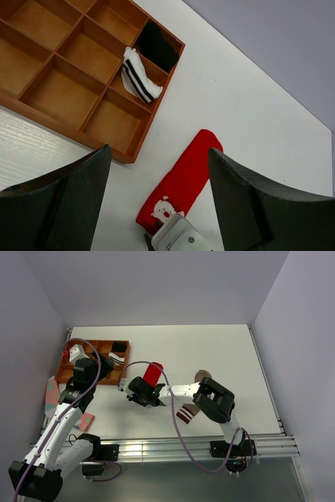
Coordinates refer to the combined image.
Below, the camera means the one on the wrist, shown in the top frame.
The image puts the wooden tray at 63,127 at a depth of 27.7 centimeters.
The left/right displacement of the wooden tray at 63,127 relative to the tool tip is 13.7 centimeters left.
